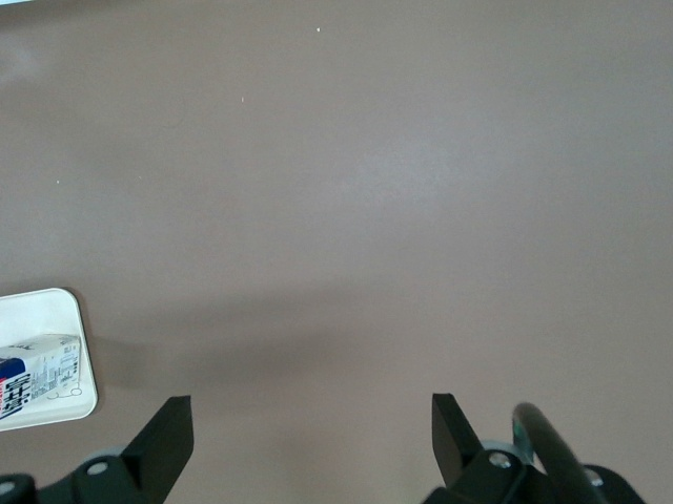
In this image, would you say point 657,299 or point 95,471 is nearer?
point 95,471

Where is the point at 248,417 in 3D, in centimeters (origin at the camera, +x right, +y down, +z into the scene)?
(-14.7, 26.7, 66.1)

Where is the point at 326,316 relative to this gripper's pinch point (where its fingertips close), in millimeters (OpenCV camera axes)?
(-9, 40, 480)

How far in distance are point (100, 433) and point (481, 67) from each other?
0.844 m

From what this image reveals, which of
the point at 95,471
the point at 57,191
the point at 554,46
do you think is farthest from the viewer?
the point at 57,191

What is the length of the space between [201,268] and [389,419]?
0.387 metres

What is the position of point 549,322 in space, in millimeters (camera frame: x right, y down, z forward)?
(329, 108, 632)

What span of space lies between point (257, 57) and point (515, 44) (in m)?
0.389

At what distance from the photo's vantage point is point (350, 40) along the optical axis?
61.0 centimetres

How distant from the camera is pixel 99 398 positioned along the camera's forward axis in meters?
0.666

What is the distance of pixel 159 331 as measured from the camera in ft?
2.147

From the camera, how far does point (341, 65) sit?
2.011ft

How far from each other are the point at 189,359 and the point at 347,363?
0.838 feet

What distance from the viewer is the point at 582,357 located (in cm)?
63.5

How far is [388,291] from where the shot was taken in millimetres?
637

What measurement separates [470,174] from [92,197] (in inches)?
23.41

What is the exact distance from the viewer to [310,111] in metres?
0.620

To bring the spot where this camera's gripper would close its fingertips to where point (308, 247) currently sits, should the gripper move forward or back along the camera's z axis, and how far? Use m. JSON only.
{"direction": "forward", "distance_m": 0.473}

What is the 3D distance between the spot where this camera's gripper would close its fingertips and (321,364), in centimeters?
50.1

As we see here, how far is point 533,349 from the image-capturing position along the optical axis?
0.636 metres

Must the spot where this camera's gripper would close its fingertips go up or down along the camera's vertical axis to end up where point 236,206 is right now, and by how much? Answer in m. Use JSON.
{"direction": "up", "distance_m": 0.134}

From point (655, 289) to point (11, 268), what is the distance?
40.27 inches

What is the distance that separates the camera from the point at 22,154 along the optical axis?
640 mm

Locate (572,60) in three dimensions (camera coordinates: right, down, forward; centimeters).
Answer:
(34.8, -28.9, 60.1)

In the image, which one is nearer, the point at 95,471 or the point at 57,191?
the point at 95,471

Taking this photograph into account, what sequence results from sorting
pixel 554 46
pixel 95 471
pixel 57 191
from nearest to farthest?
1. pixel 95 471
2. pixel 554 46
3. pixel 57 191
